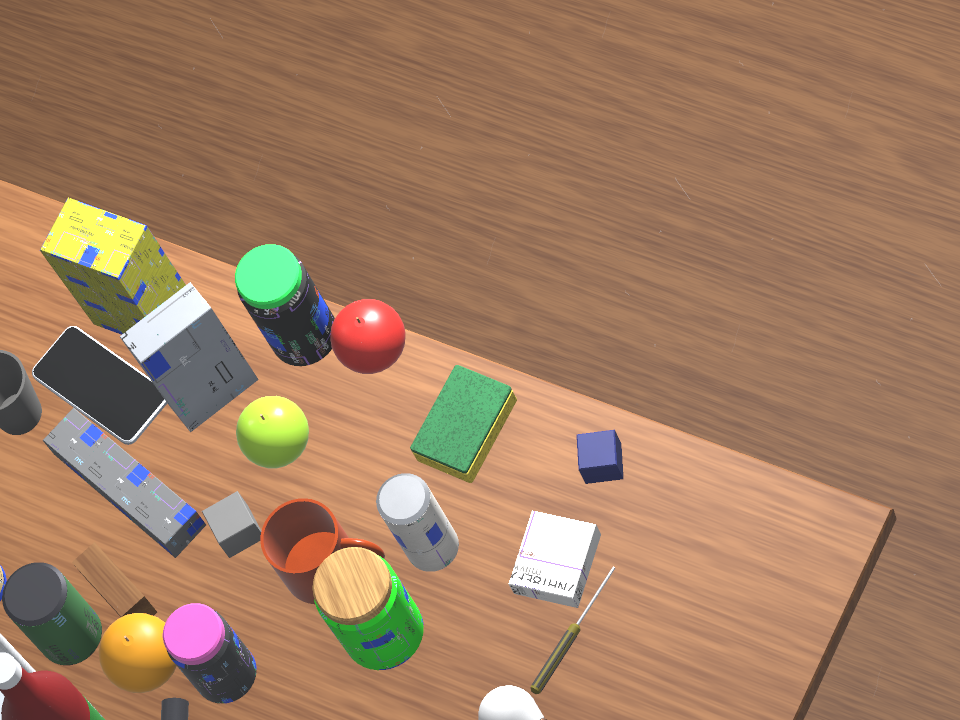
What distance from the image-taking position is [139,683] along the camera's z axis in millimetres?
3878

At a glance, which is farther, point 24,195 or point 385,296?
point 385,296

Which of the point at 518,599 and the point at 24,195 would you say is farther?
the point at 24,195

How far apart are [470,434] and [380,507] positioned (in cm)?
16.5

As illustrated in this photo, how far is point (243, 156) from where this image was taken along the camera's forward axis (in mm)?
5213

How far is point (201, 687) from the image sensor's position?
3860 millimetres

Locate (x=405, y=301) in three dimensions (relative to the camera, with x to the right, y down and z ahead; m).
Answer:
(-0.095, -0.075, 5.075)

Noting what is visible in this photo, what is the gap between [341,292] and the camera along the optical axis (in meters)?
5.100

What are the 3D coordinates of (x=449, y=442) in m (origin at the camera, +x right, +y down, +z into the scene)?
(-0.030, 0.081, 3.930)

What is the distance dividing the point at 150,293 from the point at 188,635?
15.06 inches

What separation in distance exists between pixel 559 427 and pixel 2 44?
1666 millimetres

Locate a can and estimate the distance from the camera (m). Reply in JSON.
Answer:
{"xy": [52, 613], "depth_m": 3.848}

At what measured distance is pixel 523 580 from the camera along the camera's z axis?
12.653ft

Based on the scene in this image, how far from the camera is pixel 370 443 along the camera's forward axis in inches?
156.86

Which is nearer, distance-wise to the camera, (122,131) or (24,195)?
(24,195)

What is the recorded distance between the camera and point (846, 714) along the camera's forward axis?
472.3 centimetres

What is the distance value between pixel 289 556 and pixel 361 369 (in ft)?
0.657

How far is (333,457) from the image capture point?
156.96 inches
